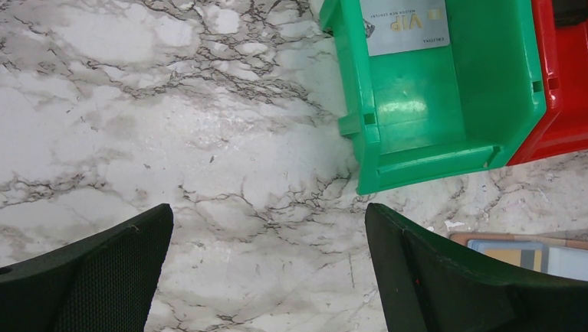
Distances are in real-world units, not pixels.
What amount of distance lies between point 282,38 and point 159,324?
0.889ft

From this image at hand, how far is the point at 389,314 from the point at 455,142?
8.14 inches

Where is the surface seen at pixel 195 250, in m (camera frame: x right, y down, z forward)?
(-0.086, 0.074, 0.285)

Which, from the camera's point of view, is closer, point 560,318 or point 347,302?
point 560,318

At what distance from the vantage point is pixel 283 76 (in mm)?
284

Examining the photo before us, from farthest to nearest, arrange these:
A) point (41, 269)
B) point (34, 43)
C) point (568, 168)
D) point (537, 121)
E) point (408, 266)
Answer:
point (568, 168), point (34, 43), point (537, 121), point (408, 266), point (41, 269)

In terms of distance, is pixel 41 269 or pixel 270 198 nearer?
pixel 41 269

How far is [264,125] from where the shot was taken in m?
0.284

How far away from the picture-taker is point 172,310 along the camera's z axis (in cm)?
28.7

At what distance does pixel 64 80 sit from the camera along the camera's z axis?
27.2 cm

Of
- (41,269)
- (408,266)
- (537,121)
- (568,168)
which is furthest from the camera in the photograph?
(568,168)

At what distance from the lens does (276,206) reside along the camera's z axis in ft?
0.945

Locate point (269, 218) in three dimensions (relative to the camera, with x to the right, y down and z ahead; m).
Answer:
(-0.022, 0.046, 0.288)

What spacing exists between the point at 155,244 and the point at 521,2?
0.835ft

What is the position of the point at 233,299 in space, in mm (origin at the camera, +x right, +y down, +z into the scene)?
(-54, 118, 289)

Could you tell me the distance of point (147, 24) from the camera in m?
0.275

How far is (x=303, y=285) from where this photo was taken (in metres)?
0.293

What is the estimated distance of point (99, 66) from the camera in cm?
27.3

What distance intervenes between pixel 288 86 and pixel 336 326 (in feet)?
0.710

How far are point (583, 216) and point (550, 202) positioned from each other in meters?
0.034

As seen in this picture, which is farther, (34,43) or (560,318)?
(34,43)

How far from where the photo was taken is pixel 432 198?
29.6cm

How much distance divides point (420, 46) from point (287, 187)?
0.543ft
